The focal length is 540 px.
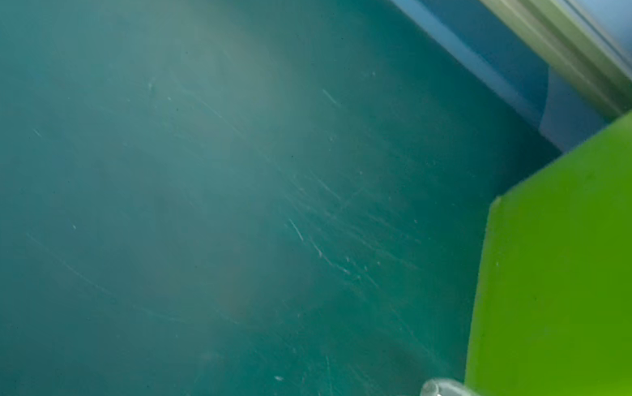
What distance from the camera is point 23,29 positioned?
0.274 m

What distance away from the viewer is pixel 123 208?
0.265 m

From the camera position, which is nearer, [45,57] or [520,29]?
[45,57]

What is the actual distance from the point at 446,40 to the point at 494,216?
151mm

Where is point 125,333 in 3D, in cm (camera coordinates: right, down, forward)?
(-8.9, 5.8, 23.7)

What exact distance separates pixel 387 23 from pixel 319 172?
170 millimetres

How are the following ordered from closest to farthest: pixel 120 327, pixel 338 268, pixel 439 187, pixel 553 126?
pixel 120 327
pixel 338 268
pixel 439 187
pixel 553 126

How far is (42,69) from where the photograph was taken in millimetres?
271

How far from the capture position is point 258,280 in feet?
0.984

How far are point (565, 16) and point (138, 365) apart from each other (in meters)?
0.378

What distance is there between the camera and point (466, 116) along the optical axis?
50.6cm

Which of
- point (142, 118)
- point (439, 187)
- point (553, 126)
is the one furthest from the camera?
point (553, 126)

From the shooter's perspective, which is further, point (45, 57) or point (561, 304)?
point (561, 304)

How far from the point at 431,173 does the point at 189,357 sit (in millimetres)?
252

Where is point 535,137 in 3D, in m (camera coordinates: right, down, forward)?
(0.188, -0.042, 0.566)

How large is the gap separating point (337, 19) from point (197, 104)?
159 mm

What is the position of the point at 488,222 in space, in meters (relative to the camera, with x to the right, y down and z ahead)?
(0.125, 0.023, 0.458)

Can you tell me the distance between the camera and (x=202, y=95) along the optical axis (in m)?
0.332

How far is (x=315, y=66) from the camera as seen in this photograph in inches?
16.07

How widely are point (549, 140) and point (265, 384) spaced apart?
40.3 cm

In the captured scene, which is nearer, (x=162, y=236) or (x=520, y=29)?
(x=162, y=236)

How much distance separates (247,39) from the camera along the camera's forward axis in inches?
14.83

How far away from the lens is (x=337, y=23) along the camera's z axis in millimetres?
445
